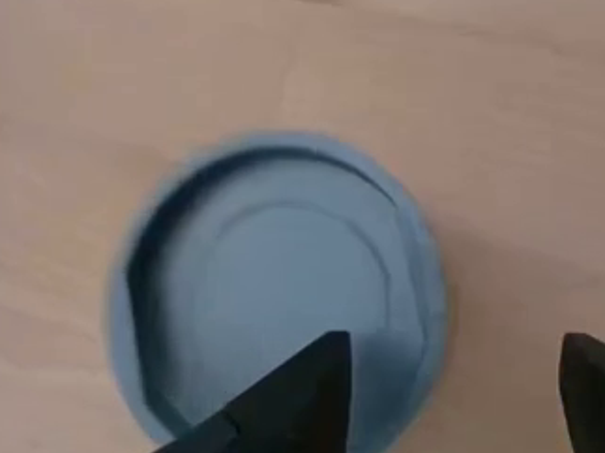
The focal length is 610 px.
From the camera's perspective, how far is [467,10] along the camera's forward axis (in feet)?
0.464

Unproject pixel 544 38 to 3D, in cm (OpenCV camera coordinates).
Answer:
(5.6, -4.4, 13.5)

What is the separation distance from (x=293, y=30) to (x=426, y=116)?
0.040 meters

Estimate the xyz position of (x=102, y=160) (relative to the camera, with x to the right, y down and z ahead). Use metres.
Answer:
(-0.049, -0.017, 0.164)

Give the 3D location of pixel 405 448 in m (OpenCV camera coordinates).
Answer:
(0.023, 0.050, 0.133)

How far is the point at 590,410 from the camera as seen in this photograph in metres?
0.082

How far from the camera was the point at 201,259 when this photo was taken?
139 mm

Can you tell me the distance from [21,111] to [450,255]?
118 mm

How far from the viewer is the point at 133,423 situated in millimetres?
152

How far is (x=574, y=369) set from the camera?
89 mm

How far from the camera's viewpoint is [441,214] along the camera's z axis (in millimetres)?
137

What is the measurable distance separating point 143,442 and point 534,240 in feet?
0.342

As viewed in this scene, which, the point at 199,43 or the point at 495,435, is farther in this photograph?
the point at 199,43

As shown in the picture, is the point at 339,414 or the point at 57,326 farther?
the point at 57,326

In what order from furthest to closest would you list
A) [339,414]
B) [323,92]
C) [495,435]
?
1. [323,92]
2. [495,435]
3. [339,414]

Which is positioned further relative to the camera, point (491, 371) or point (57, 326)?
point (57, 326)

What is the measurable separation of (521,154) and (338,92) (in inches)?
1.83

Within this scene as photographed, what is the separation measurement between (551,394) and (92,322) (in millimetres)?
111

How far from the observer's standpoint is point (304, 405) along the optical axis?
0.233 feet

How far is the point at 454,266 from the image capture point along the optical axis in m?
0.134

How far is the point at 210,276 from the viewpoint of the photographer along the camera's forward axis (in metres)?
0.138

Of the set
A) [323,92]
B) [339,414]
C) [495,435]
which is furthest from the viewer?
[323,92]
